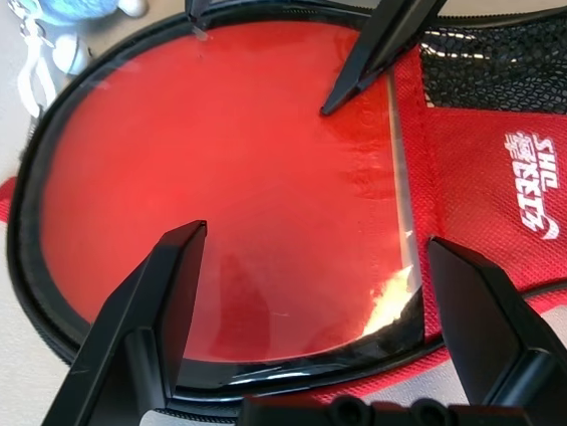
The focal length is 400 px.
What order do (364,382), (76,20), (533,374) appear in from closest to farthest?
(533,374)
(364,382)
(76,20)

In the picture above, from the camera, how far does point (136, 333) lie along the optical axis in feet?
0.256

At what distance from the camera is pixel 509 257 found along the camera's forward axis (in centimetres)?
14.7

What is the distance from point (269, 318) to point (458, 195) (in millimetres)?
90

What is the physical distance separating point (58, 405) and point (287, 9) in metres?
0.197

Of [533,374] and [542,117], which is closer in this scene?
[533,374]

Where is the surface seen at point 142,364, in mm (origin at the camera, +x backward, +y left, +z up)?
(-82, 30, -32)

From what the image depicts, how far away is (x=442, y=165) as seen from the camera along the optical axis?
0.538 ft

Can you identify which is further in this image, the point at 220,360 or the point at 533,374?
the point at 220,360

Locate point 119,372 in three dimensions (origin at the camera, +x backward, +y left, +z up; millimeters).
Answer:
(-74, 31, -30)

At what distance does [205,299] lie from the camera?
15.7 centimetres

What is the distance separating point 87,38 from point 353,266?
0.680ft

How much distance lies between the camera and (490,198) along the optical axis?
15.7cm

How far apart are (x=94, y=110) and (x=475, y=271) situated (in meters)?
0.174

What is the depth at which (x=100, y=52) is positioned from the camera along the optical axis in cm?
23.1

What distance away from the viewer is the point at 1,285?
175 millimetres

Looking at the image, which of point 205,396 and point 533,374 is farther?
point 205,396

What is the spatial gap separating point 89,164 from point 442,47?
169mm

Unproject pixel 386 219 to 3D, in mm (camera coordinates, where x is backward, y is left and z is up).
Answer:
(-163, -42, -3)

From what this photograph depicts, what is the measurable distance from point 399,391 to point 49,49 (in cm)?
25.5

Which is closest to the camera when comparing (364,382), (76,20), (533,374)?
(533,374)

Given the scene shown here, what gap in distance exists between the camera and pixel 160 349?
83mm

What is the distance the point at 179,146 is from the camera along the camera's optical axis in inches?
7.21
